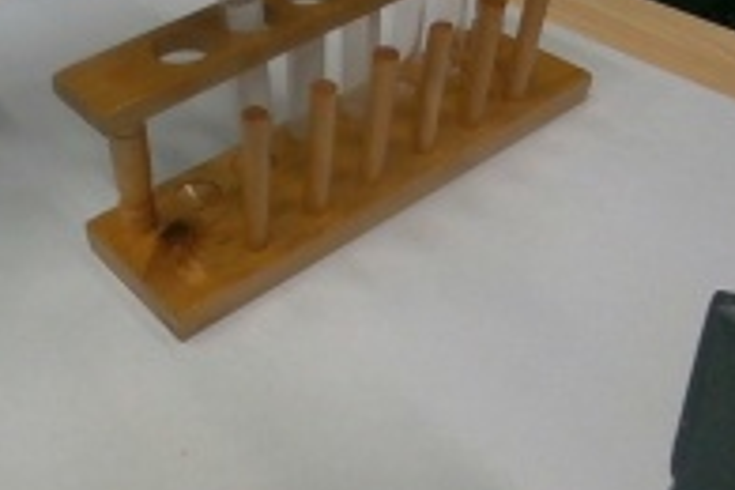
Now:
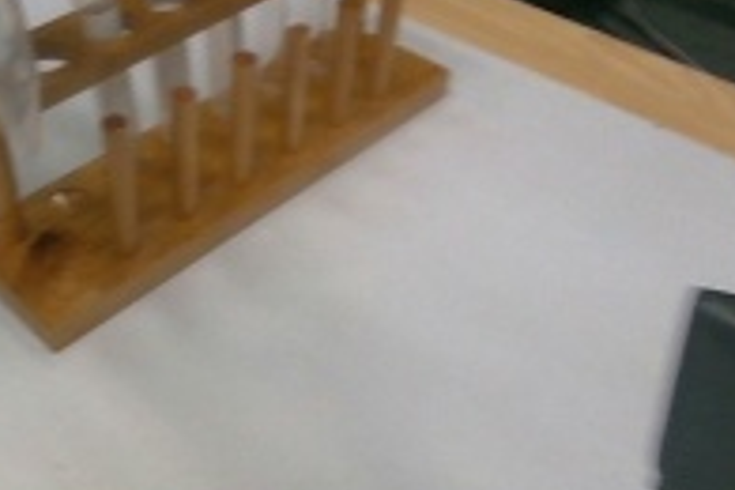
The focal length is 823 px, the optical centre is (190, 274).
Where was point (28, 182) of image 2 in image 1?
[161, 172]
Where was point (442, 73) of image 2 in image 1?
[584, 77]
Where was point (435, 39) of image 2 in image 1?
[575, 42]
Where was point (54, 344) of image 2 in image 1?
[180, 333]
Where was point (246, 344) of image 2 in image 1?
[374, 343]
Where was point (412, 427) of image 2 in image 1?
[548, 437]
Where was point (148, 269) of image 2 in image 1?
[277, 263]
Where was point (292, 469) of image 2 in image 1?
[420, 470]
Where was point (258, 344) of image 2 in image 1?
[386, 343]
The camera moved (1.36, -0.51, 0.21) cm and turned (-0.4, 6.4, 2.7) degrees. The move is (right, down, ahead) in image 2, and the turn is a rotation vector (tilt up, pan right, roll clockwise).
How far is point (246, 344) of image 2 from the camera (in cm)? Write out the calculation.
In image 1: (374, 343)
Lens distortion: small
With the camera's turn undone = (374, 343) rotated by (0.4, -6.4, -2.7) degrees = (282, 330)
Disparity in x = 282 − 246 = 36 px
Pixels from centre = 282 − 190 = 92 px
Depth = (focal length × move right − pixels from centre × move ahead) / disparity = (823 × 1.36 − 92 × 0.21) / 36 = (1119.28 − 19.32) / 36 = 1099.96 / 36 = 30.6 cm
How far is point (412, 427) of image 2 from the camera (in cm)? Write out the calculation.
In image 1: (548, 437)
Lens distortion: small
With the camera's turn undone = (548, 437) rotated by (0.4, -6.4, -2.7) degrees = (450, 410)
Disparity in x = 450 − 412 = 38 px
Pixels from centre = 450 − 190 = 260 px
Depth = (focal length × move right − pixels from centre × move ahead) / disparity = (823 × 1.36 − 260 × 0.21) / 38 = (1119.28 − 54.6) / 38 = 1064.68 / 38 = 28.0 cm
